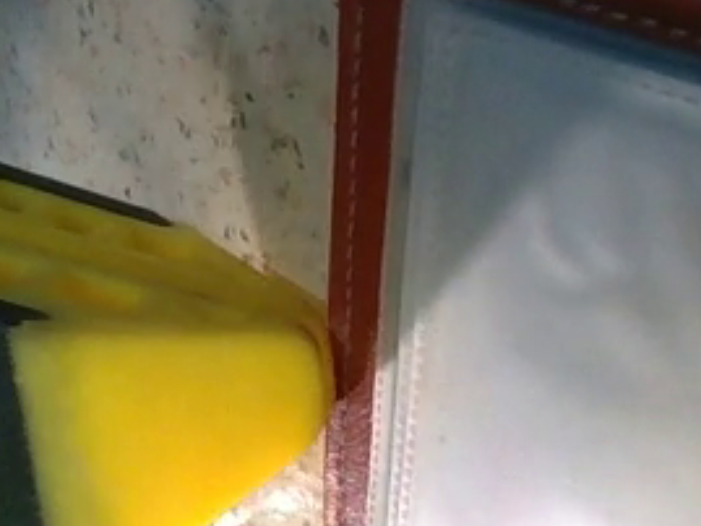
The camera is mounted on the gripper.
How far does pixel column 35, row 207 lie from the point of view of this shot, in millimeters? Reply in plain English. Pixel column 35, row 207 has a depth from the camera of 148 millimeters.
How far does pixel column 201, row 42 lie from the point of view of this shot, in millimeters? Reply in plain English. Pixel column 201, row 42 has a depth from the camera of 151 millimeters.
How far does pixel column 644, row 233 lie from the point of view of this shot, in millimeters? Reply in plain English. Pixel column 644, row 233 has a depth from the camera of 84 millimeters.
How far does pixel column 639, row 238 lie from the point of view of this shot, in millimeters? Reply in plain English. Pixel column 639, row 238 has a depth from the camera of 85 millimeters.
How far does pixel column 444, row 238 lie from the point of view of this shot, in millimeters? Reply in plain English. Pixel column 444, row 238 has a depth from the camera of 106 millimeters.
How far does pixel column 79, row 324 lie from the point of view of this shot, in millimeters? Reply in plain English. Pixel column 79, row 324 has a depth from the camera of 108 millimeters.
